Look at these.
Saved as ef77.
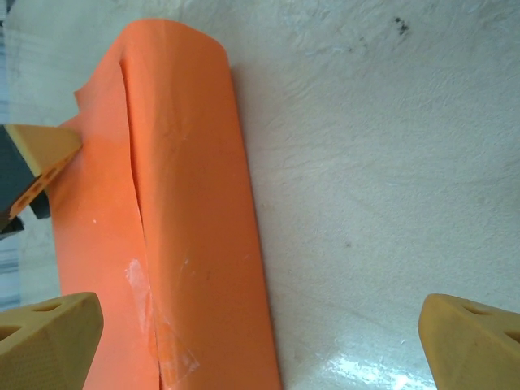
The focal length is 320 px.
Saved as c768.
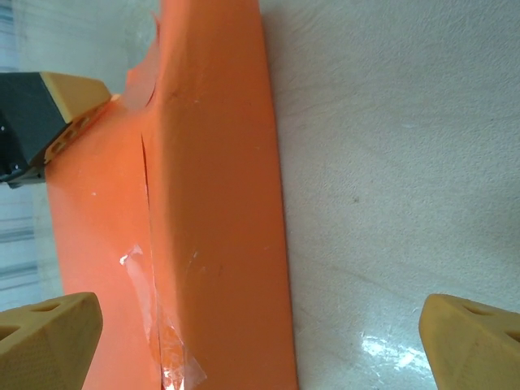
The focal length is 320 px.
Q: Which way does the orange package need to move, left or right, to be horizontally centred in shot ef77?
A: Right.
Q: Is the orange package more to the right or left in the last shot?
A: Left.
